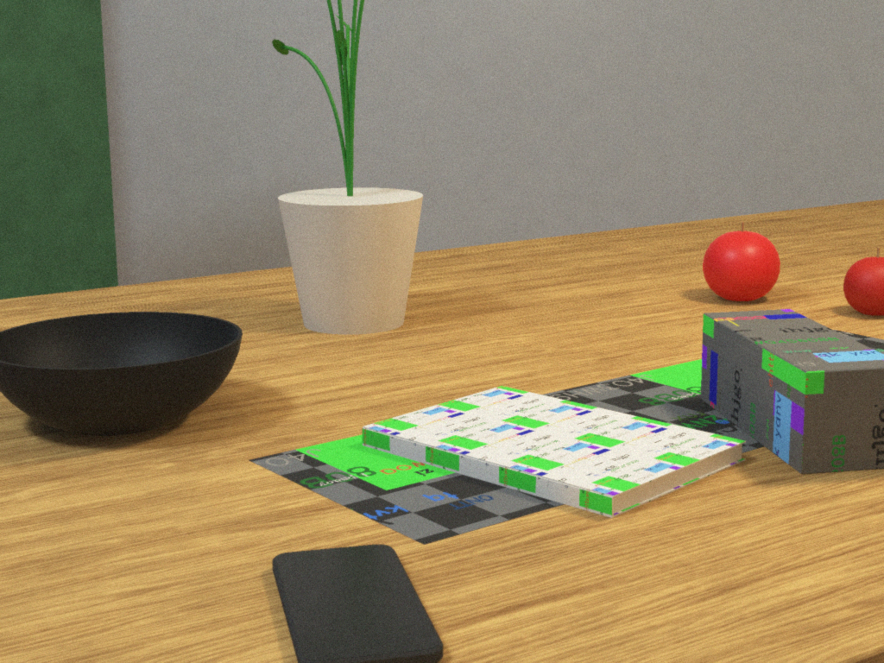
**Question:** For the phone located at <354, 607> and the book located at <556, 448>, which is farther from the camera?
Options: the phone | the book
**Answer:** the book

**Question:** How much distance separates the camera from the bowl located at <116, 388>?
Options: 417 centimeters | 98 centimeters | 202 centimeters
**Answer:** 98 centimeters

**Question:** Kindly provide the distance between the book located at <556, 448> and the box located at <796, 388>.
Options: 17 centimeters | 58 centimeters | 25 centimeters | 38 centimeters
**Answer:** 17 centimeters

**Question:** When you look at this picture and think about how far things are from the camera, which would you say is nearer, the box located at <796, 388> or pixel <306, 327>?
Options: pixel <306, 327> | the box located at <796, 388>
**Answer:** the box located at <796, 388>

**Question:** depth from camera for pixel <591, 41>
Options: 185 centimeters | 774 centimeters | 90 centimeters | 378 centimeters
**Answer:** 378 centimeters

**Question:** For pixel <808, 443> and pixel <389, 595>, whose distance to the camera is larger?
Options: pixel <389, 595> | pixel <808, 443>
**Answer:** pixel <808, 443>

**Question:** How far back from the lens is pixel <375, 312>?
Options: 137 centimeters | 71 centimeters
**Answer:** 137 centimeters

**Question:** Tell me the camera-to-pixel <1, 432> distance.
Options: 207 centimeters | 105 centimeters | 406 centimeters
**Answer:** 105 centimeters

